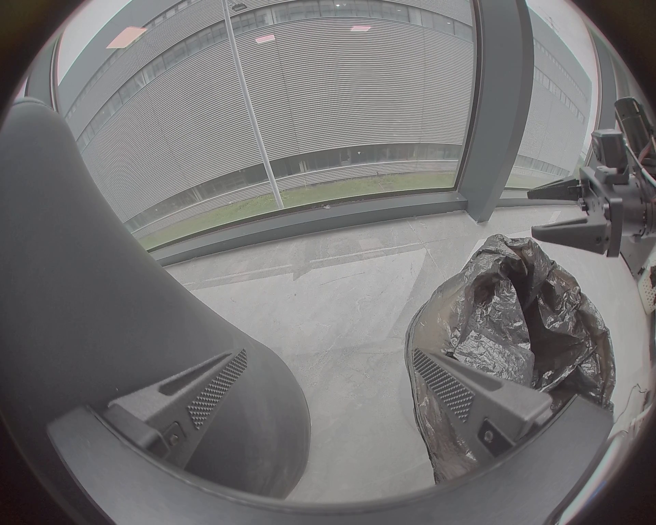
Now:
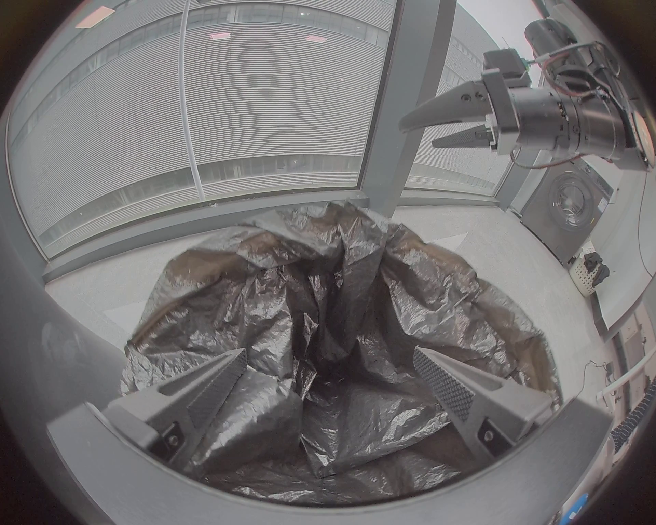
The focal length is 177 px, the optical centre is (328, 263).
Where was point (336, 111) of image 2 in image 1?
[437, 116]
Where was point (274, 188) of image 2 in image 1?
[381, 190]
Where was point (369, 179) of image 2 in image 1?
[467, 181]
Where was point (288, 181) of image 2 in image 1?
[393, 183]
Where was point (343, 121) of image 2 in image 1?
[444, 126]
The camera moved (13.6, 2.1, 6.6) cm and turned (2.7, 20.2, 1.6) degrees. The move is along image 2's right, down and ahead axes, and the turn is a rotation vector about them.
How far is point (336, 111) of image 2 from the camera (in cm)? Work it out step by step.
In image 1: (437, 116)
Lens distortion: too large to triangulate
Depth by eye ≈ 42.2 cm
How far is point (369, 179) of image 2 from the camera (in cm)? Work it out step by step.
In image 1: (467, 181)
Lens distortion: too large to triangulate
Depth by eye ≈ 57.0 cm
